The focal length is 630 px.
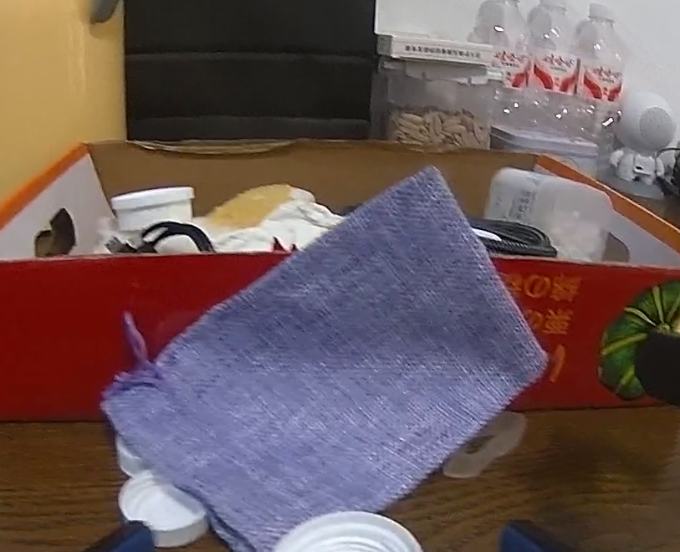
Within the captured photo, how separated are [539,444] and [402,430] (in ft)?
0.19

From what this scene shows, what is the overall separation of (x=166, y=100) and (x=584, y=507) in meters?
0.50

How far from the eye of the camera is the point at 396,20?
0.67 meters

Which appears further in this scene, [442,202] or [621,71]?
[621,71]

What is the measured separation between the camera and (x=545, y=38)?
669 mm

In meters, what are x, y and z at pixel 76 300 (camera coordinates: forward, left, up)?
(0.203, 0.091, -0.006)

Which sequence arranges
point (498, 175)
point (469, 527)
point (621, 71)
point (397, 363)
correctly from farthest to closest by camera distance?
point (621, 71), point (498, 175), point (397, 363), point (469, 527)

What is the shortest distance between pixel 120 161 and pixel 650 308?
0.34 metres

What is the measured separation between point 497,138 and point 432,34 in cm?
15.5

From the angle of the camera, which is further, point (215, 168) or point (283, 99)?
point (283, 99)

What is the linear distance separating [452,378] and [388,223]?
0.07m

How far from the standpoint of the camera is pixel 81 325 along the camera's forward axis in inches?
8.17

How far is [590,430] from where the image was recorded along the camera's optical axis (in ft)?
0.79

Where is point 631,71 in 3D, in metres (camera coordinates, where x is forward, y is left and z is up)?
(0.722, -0.373, 0.278)

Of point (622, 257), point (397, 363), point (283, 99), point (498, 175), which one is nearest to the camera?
point (397, 363)

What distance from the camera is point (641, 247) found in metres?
0.31

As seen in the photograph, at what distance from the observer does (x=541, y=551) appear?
0.11 meters

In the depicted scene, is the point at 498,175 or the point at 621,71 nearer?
the point at 498,175

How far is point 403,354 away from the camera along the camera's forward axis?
8.80 inches

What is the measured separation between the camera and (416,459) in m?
0.21

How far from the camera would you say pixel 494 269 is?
8.39 inches

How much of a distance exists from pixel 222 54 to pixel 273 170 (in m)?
0.20

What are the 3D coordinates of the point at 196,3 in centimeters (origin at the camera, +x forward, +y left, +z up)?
(53.7, 13.0, 25.9)
